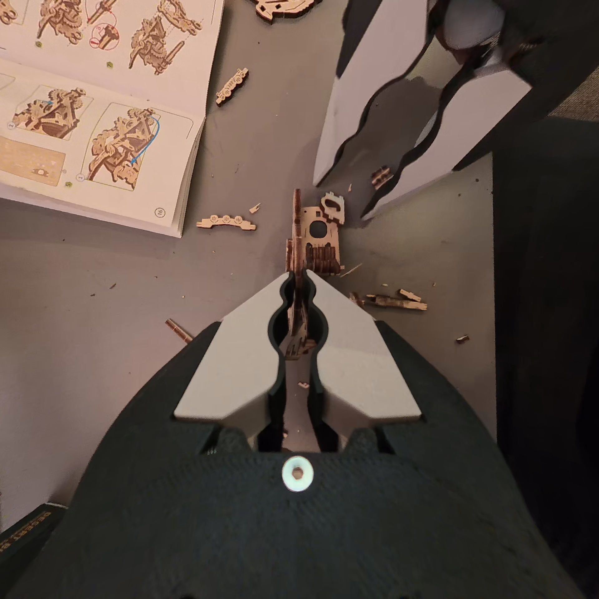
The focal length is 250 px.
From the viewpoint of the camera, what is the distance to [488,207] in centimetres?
20.3

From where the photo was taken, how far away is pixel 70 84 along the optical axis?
0.169 metres

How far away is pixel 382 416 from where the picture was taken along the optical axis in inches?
2.49

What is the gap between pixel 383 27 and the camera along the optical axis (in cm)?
10.8

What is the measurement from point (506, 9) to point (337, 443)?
0.250 meters

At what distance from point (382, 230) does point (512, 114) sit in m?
0.094

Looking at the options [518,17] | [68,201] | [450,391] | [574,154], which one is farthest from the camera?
[574,154]

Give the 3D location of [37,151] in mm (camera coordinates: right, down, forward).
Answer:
(-162, -92, 155)

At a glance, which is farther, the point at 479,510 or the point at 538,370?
the point at 538,370

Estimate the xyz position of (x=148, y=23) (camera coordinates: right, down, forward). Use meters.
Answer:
(-0.101, -0.186, 0.169)

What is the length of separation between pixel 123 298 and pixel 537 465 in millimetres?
368

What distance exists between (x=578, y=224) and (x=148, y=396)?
33.7cm

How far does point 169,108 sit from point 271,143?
0.074m

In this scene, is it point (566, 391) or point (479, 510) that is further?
point (566, 391)

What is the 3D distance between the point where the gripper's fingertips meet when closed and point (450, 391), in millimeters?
101

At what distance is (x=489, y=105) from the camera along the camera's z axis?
0.376 feet

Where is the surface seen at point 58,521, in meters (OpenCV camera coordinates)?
(-0.162, 0.149, 0.169)

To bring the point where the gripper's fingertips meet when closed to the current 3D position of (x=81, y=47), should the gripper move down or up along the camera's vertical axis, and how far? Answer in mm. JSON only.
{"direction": "up", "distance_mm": 151}

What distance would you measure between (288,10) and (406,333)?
253 mm

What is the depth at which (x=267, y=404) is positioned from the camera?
0.226ft

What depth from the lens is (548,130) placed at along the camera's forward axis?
23.8cm

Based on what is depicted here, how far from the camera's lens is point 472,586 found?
0.037 meters

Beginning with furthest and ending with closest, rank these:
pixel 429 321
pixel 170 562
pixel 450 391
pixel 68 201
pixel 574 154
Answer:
pixel 574 154 → pixel 429 321 → pixel 68 201 → pixel 450 391 → pixel 170 562

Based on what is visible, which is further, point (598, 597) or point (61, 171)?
point (598, 597)

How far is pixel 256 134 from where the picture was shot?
185 millimetres

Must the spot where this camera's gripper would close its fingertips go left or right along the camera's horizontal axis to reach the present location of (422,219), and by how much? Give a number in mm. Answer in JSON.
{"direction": "right", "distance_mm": 98}

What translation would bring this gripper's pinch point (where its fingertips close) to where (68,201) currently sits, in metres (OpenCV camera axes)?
(-0.144, -0.046, 0.004)
